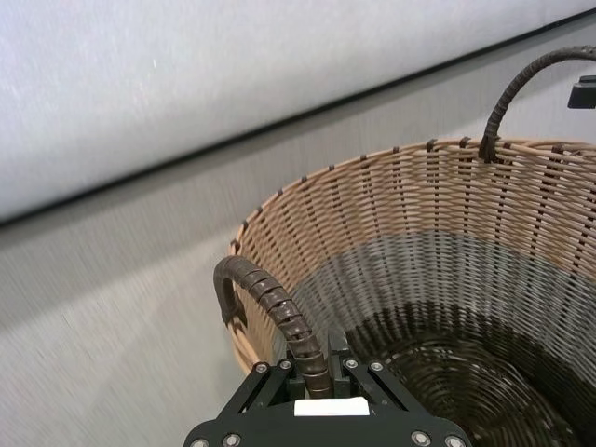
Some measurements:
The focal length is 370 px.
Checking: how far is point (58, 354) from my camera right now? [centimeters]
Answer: Estimated at 45.3 cm.
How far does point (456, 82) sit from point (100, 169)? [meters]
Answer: They're about 0.594 m apart.
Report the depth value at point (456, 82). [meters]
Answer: 0.647 m or so.
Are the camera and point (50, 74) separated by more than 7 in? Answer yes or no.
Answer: Yes
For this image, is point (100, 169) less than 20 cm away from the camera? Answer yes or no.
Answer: No
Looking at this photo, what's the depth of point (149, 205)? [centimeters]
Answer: The depth is 44.8 cm.
